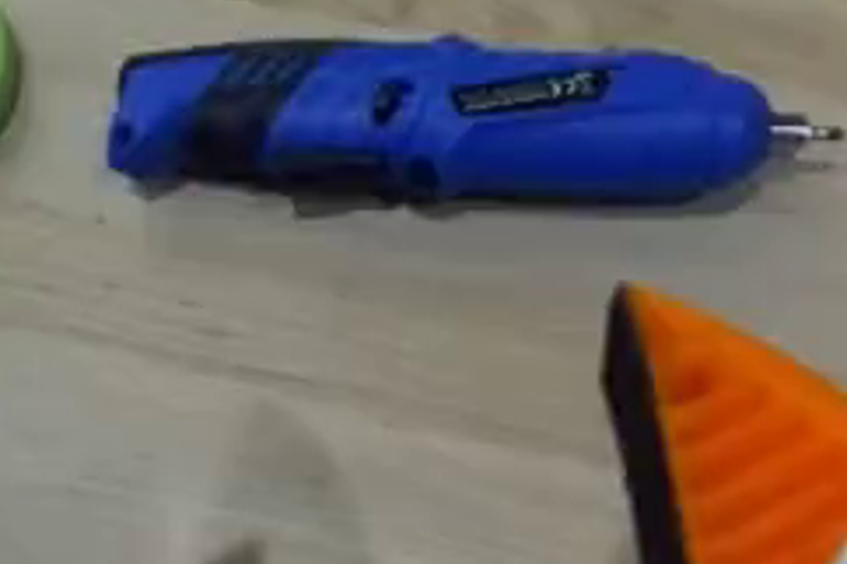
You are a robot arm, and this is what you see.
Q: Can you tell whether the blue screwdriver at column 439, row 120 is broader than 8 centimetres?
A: no
